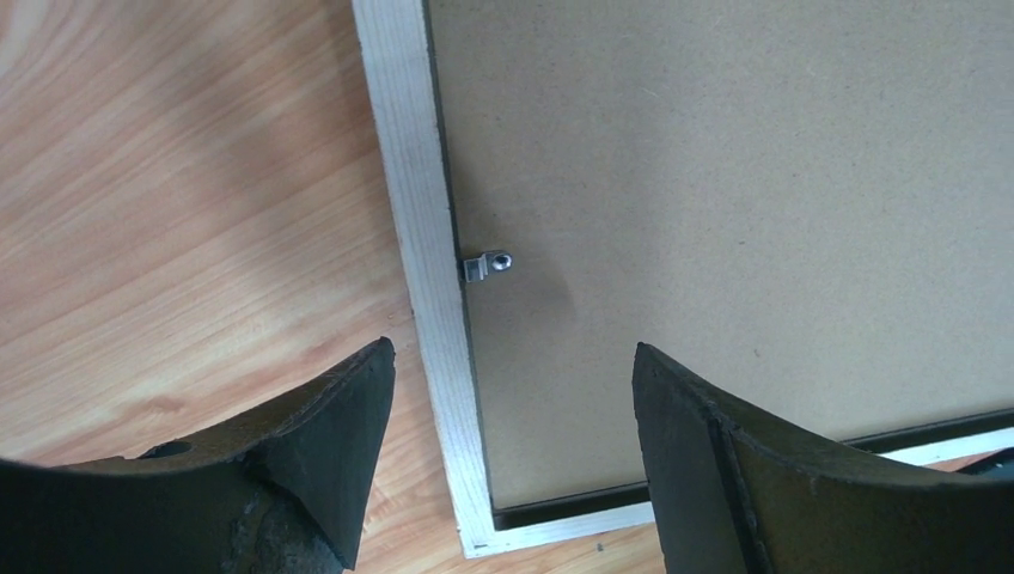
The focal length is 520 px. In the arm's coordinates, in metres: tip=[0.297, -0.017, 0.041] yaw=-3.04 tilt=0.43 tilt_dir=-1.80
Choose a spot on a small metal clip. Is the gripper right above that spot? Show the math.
Small metal clip: pixel (494, 262)
Going straight down, the gripper lands at: (498, 299)
Gap right in the picture ≈ -0.002 m
Gap up in the picture ≈ 0.014 m
Picture right, in the arm's axes = (cos(yaw), sin(yaw)) = (cos(-3.04), sin(-3.04)) = (-0.995, -0.101)
Picture up, in the arm's axes = (-sin(yaw), cos(yaw)) = (0.101, -0.995)
Move = gap right × picture right + gap up × picture up = -0.002 × (-0.995, -0.101) + 0.014 × (0.101, -0.995) = (0.003, -0.014) m
Goal = tip + move = (0.297, -0.017) + (0.003, -0.014) = (0.300, -0.031) m
Length of the move = √(0.003² + (-0.014)²) = 0.014 m
Lined up (within 0.02 m)? 0.014 < 0.02, so yes
